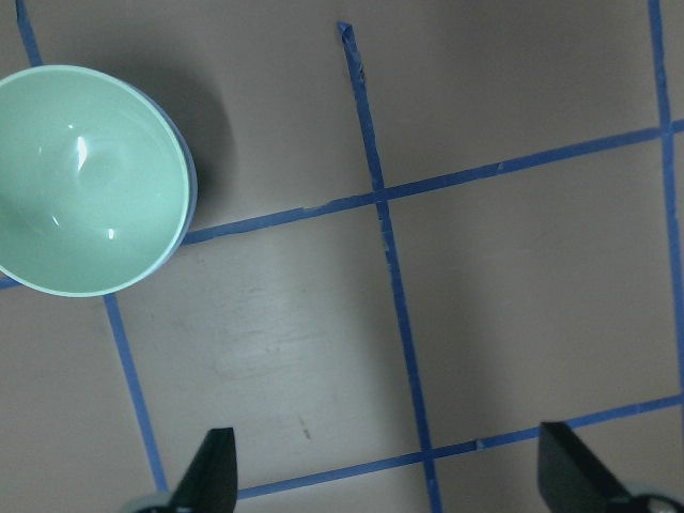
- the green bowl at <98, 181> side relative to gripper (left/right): Left
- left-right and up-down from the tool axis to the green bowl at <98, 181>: Left 20.7 centimeters / up 9.2 centimeters
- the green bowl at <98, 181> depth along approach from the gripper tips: 23.8 centimeters
